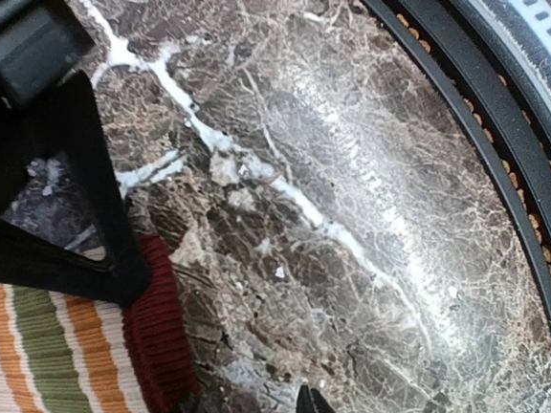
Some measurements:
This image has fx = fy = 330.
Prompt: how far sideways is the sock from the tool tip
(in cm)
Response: 10.4 left

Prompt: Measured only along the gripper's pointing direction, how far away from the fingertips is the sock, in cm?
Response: 3.0

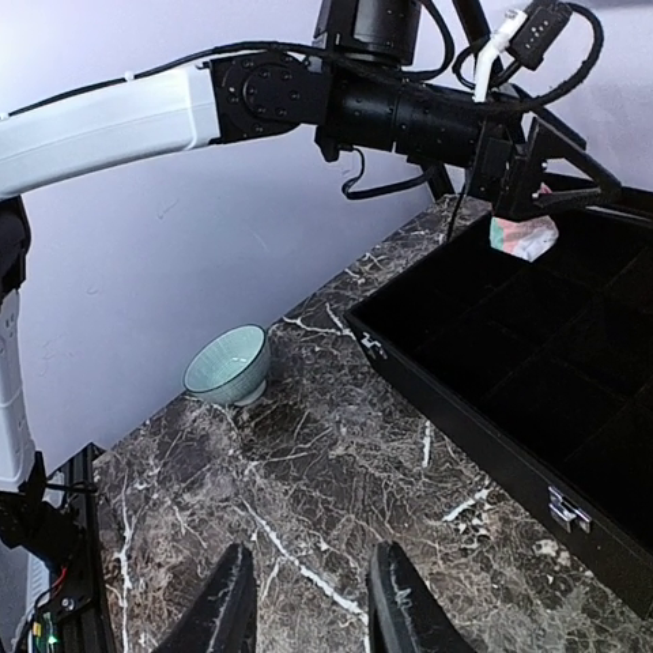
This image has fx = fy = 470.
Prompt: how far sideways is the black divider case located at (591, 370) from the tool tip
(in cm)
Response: 19.0 right

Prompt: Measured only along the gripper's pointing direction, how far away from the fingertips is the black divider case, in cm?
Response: 17.7

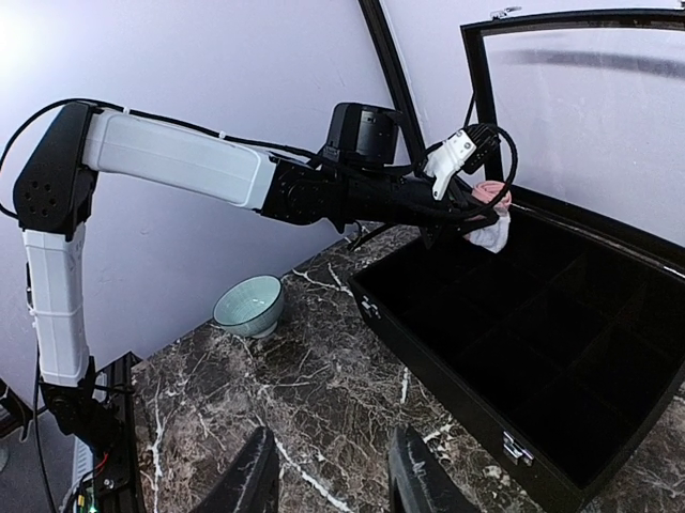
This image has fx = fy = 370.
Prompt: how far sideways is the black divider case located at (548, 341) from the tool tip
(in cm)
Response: 19.8 right

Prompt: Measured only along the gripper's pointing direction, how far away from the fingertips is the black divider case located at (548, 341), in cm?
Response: 16.9

